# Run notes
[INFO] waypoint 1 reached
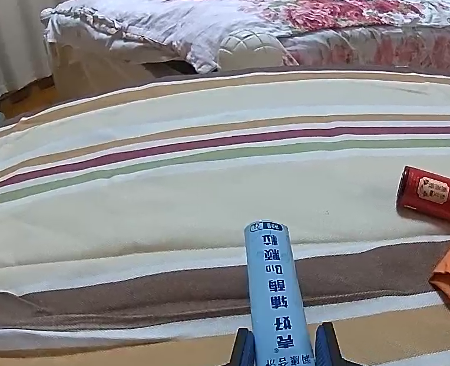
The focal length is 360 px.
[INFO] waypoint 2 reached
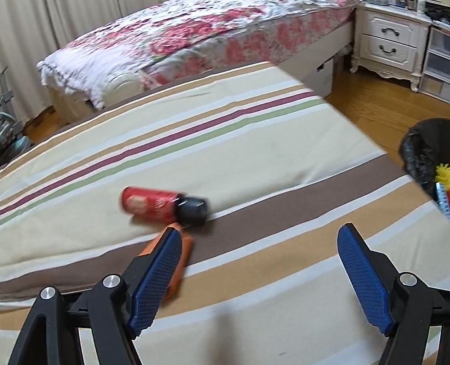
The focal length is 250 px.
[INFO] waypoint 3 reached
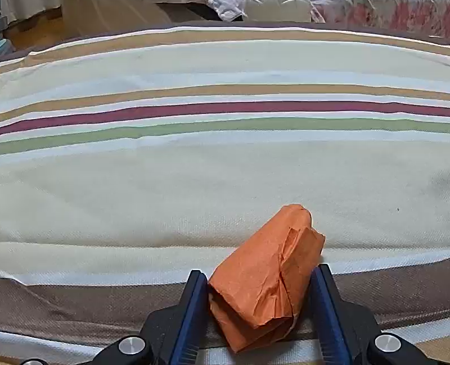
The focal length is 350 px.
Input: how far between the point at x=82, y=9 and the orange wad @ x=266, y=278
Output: Approximately 71.5in.
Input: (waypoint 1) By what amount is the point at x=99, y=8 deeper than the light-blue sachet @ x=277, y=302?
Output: Approximately 33.1in.
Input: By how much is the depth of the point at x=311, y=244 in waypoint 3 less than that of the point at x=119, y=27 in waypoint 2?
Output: 36.1in.
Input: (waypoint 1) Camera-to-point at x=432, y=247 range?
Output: Approximately 6.5in.
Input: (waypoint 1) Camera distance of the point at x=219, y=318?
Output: Approximately 5.8in.
